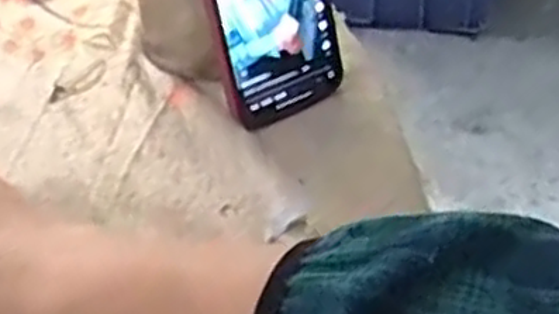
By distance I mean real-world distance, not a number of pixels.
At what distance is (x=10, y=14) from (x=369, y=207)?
290 millimetres

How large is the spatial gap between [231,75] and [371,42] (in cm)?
158.8

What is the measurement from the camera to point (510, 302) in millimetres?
327

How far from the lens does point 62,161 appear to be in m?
0.509

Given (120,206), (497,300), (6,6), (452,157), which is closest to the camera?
(497,300)

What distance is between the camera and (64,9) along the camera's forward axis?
62.6 centimetres

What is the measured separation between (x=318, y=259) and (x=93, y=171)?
19.9 centimetres

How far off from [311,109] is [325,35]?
0.148 feet

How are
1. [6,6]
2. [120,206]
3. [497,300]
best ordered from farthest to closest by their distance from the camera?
1. [6,6]
2. [120,206]
3. [497,300]

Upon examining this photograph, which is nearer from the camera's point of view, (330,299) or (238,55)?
(330,299)

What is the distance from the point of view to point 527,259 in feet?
1.100

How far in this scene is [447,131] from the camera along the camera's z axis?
1814 mm

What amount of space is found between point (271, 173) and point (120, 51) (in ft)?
0.478

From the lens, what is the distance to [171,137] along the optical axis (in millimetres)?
522

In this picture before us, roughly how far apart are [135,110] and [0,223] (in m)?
0.171

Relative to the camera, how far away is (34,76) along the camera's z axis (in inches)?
22.29

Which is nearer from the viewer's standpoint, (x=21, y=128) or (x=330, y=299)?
(x=330, y=299)

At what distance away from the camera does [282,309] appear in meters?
0.340

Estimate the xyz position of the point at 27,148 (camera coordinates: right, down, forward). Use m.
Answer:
(-0.141, -0.005, 0.514)

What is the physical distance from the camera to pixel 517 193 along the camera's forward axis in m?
1.709

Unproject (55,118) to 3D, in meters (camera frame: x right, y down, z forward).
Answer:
(-0.130, -0.022, 0.534)

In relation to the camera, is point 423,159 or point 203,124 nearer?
point 203,124

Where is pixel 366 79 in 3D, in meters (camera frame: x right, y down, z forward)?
(0.055, -0.049, 0.568)
